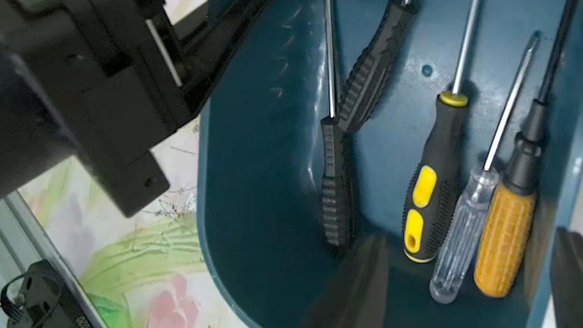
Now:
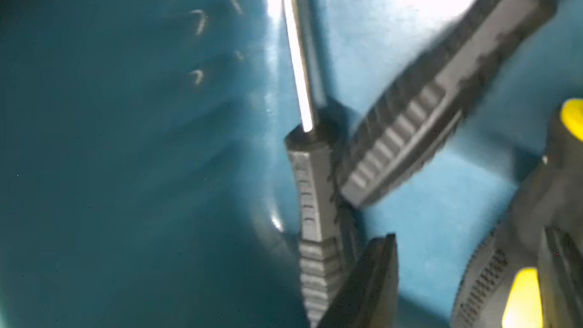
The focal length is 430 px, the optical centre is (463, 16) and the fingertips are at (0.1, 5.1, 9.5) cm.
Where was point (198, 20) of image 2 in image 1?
[284, 63]
